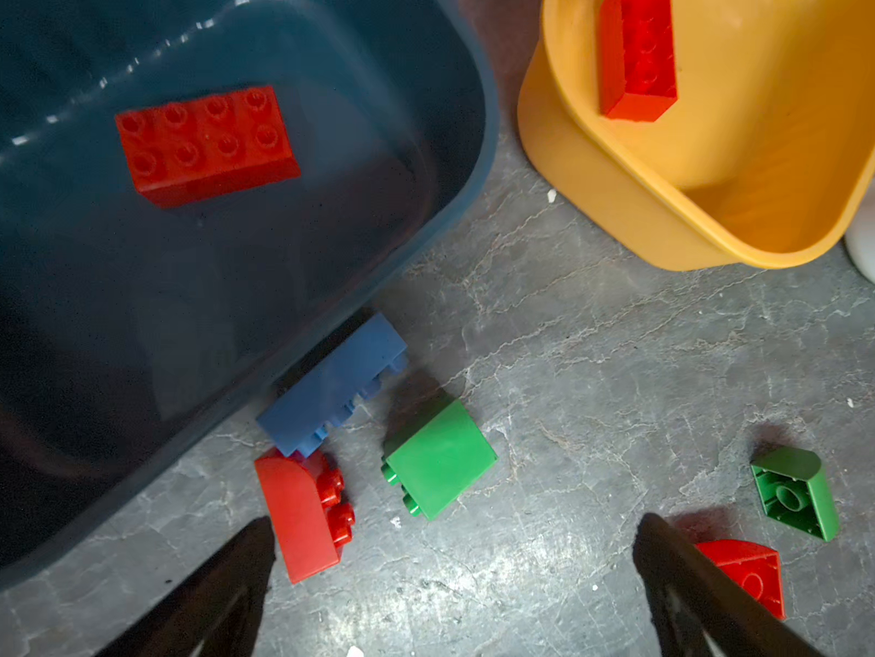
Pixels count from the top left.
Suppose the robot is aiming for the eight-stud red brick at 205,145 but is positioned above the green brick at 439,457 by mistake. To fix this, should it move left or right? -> left
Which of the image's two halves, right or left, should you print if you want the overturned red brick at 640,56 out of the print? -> left
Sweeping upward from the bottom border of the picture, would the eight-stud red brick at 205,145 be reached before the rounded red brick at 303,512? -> no
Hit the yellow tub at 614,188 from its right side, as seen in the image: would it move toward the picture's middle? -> yes
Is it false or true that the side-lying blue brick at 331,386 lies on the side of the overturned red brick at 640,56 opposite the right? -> true
